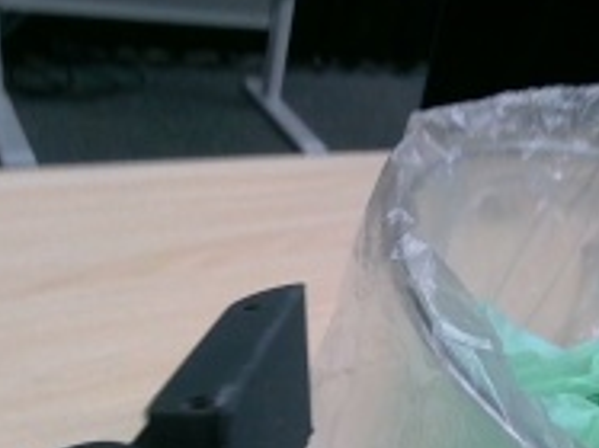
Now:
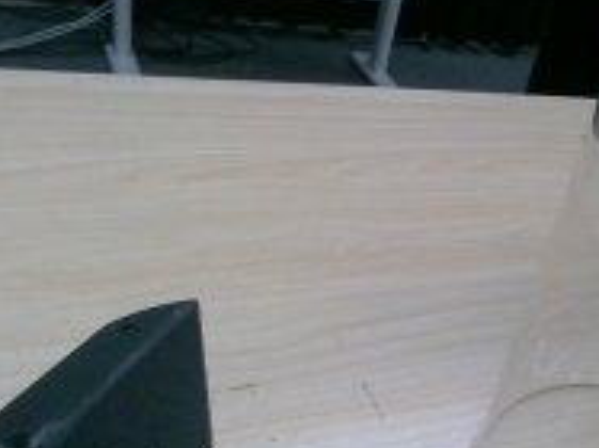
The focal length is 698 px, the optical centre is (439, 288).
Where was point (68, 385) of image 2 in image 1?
on the gripper
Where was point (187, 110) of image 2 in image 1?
[28, 208]
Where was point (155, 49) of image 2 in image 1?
[31, 88]
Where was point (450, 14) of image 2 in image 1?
[342, 36]
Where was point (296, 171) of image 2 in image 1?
[149, 268]
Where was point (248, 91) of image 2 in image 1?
[98, 178]
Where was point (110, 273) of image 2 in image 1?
out of view
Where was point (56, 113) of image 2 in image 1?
out of view
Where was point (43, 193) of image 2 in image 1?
out of view
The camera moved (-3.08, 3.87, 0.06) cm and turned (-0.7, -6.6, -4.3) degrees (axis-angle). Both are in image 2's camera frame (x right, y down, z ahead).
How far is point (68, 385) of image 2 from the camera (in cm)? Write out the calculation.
In image 1: it moves with the camera, so can't triangulate
Estimated depth ≈ 7.0 cm
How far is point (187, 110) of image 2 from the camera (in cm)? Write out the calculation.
In image 1: (28, 208)
Lens distortion: small
Corrected for the turn = (28, 208) rotated by (0.7, 6.6, 4.3) degrees = (136, 178)
Disparity in y = 178 - 110 = 68 px
Pixels from centre = 178 - 288 = -110 px
Depth = (focal length * move down - pixels from centre * move ahead) / disparity = (698 * 3.87 - (-110) * 0.06) / 68 = (2701.26 - (-6.6)) / 68 = 2707.86 / 68 = 39.8 cm
